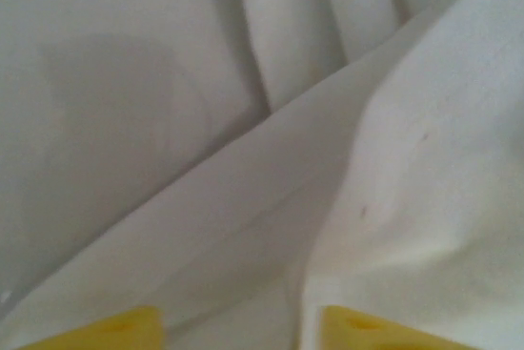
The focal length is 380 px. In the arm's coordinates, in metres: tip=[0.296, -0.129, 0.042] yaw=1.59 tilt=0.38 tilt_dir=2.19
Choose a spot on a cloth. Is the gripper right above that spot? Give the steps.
Cloth: at (243, 244)
Spot straight below the gripper: (223, 296)
Error right in the picture ≈ 0.006 m
Error up in the picture ≈ 0.015 m
Picture right, in the arm's axes = (cos(yaw), sin(yaw)) = (cos(1.59), sin(1.59)) = (-0.019, 1.000)
Picture up, in the arm's axes = (-sin(yaw), cos(yaw)) = (-1.000, -0.019)
Move = error right × picture right + error up × picture up = 0.006 × (-0.019, 1.000) + 0.015 × (-1.000, -0.019) = (-0.015, 0.006) m
Goal = tip + move = (0.296, -0.129) + (-0.015, 0.006) = (0.281, -0.123) m
Length of the move = √((-0.015)² + 0.006²) = 0.016 m
Lined up (within 0.02 m)? 0.016 < 0.02, so yes
